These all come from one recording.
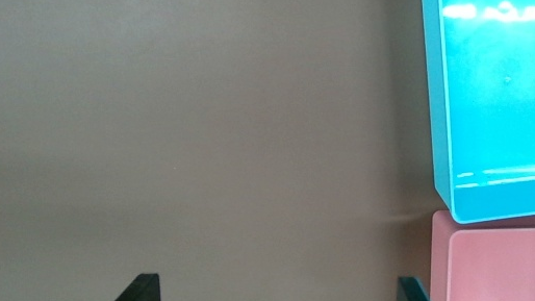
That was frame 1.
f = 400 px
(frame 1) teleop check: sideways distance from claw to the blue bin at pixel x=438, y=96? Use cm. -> right: 17.6 cm
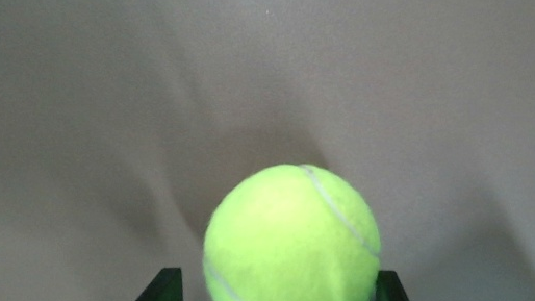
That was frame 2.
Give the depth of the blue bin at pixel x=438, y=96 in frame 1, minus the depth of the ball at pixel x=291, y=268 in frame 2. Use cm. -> 37.4 cm
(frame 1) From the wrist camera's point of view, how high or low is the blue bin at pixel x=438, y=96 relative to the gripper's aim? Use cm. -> up: 7.3 cm
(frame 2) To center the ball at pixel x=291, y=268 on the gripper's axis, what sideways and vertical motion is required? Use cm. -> right: 0.5 cm and up: 2.3 cm
